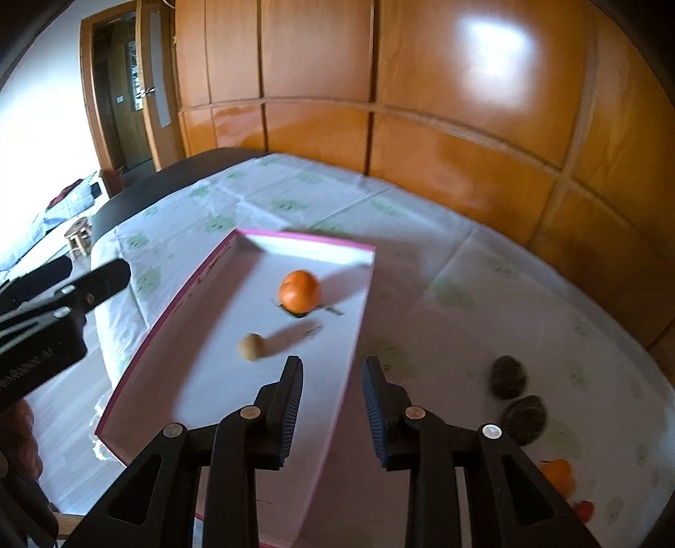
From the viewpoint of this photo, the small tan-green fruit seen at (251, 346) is 21.8 centimetres away.
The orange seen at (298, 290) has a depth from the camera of 23.8 centimetres.
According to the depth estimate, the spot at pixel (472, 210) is 41.4 centimetres from the camera.
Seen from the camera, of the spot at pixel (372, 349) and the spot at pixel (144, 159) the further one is the spot at pixel (144, 159).
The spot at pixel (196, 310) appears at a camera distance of 25.8 centimetres.
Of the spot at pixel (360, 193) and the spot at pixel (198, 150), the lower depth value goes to the spot at pixel (360, 193).
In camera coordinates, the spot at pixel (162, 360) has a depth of 21.3 centimetres.
